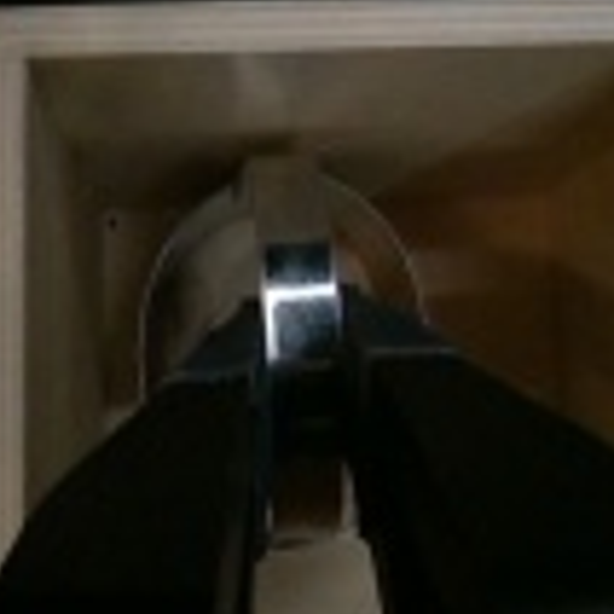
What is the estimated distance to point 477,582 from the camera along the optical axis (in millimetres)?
79

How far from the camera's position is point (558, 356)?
212 millimetres

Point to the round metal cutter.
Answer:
(286, 240)

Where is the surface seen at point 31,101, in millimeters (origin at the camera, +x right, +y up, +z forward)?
(-39, 22, 124)

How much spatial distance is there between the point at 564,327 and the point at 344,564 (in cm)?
6.4

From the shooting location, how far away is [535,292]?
214 millimetres

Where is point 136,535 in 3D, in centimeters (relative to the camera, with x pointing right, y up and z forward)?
(-1.5, -1.5, 8.1)

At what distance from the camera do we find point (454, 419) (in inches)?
3.93

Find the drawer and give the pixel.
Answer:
(558, 159)

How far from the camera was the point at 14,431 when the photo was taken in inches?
4.48

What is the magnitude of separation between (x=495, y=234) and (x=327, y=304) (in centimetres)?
9.7

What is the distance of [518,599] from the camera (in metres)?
0.075

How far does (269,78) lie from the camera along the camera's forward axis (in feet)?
0.441

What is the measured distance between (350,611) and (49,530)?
134 mm

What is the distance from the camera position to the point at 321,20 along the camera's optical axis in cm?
12.6
